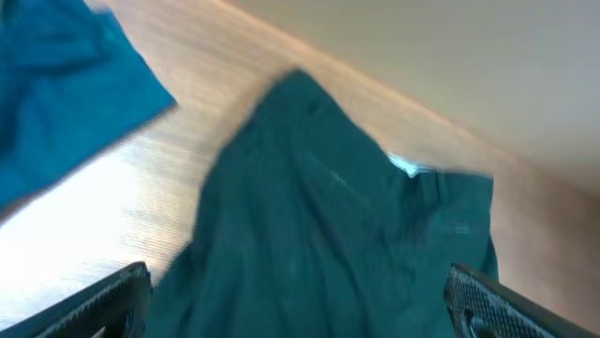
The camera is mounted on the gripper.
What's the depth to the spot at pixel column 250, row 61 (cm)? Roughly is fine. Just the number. 44
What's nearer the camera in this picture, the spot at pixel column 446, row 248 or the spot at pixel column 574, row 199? spot at pixel column 446, row 248
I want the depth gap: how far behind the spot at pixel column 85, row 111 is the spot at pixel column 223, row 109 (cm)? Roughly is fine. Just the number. 8
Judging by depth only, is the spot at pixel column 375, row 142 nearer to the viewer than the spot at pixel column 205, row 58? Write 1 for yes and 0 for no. 0
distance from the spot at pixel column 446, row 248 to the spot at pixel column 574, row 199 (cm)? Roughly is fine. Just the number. 47
